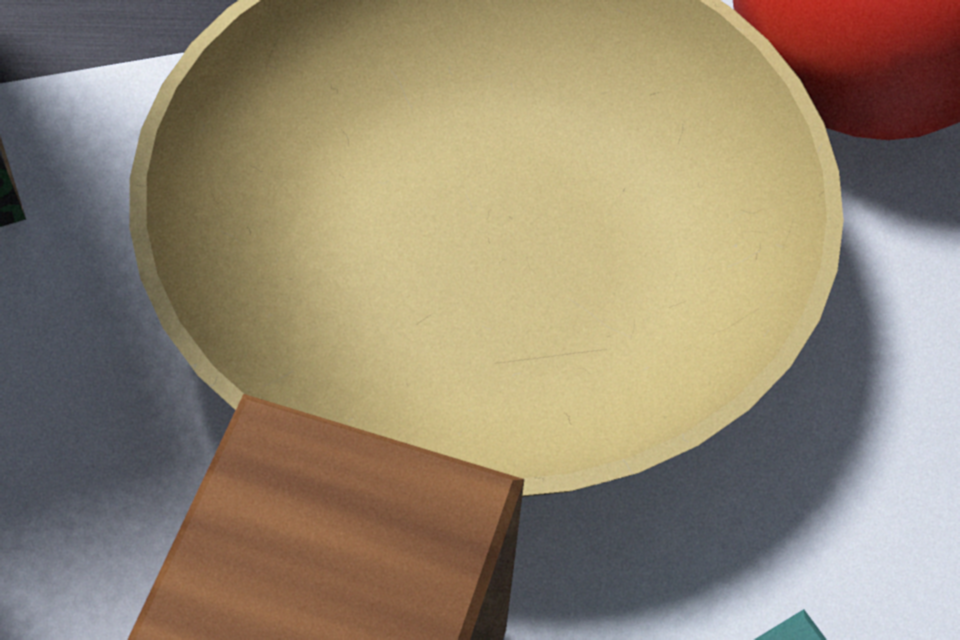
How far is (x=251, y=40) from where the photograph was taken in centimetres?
29.1

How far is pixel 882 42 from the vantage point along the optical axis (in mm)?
272

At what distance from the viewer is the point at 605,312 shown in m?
0.283

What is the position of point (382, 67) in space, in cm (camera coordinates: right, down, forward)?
(-2.0, -5.3, 30.6)

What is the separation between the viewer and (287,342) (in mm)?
273

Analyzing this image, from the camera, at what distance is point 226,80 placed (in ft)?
0.944

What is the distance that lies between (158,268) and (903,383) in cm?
14.2

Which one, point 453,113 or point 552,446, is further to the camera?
point 453,113

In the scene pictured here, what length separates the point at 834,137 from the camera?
31.3 centimetres

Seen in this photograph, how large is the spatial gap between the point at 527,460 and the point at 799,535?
0.052 m

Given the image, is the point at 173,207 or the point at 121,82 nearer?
the point at 173,207

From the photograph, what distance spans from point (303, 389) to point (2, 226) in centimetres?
7.8

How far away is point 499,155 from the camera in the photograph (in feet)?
0.994

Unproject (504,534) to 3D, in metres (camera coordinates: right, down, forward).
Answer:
(0.003, 0.029, 0.196)

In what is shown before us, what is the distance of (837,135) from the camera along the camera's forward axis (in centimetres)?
31.4

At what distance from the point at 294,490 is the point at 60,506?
0.083m

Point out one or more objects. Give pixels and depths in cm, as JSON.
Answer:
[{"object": "bowl", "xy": [490, 222], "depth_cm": 29.4}]

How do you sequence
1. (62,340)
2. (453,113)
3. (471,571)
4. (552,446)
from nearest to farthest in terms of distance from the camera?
1. (471,571)
2. (552,446)
3. (62,340)
4. (453,113)
